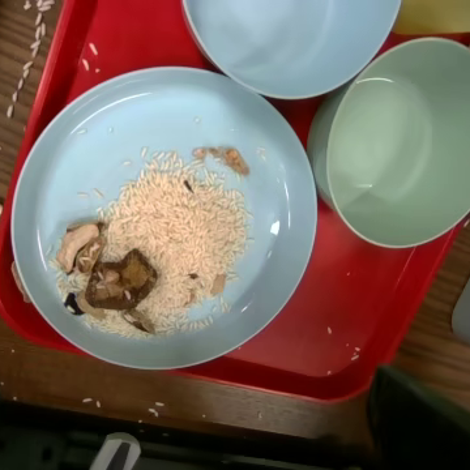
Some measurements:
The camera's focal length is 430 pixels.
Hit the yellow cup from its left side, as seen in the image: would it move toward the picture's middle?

No

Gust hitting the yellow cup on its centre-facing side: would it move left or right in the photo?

Right

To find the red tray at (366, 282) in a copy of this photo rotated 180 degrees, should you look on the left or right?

Left

